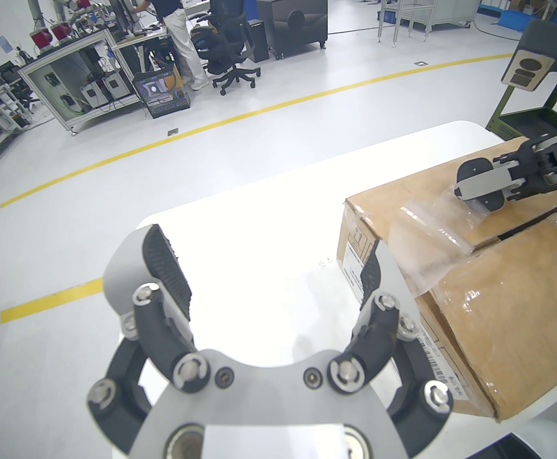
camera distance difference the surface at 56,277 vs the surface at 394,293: 1.16 m
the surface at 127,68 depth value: 2.24 m
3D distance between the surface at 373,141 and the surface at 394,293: 1.77 m
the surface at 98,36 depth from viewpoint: 2.02 m
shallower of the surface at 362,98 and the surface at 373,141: the surface at 373,141
